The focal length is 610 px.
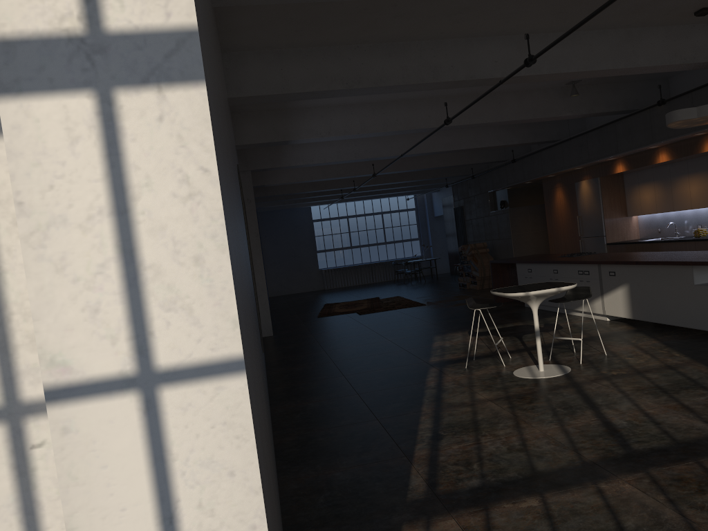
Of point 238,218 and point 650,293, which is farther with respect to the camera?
point 650,293

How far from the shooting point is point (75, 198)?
4.10 feet

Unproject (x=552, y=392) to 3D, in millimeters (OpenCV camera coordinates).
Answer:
(1662, 1096, 5912)

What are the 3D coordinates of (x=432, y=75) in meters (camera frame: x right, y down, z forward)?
(0.63, -2.43, 7.34)

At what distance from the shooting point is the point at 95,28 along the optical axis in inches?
49.1

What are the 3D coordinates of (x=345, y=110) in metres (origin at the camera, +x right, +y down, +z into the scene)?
(-0.57, -2.77, 10.05)

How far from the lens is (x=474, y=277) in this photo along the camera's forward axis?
57.1ft

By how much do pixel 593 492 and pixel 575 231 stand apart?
11.2m

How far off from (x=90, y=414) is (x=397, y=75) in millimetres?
6611

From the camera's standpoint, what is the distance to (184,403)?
131 cm

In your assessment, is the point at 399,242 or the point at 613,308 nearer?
the point at 613,308

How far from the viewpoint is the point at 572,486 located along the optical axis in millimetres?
3772

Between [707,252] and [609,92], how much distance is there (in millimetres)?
4002

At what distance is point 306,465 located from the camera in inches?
186

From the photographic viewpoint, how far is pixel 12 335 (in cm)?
136

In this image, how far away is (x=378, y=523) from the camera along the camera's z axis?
3609mm

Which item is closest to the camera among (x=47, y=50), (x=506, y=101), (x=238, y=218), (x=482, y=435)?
(x=47, y=50)

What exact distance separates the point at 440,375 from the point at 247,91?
395 cm

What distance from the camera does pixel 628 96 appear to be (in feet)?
36.3

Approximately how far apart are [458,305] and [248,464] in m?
13.0

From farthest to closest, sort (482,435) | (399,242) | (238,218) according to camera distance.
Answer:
(399,242) > (482,435) > (238,218)

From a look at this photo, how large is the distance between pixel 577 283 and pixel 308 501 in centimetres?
729
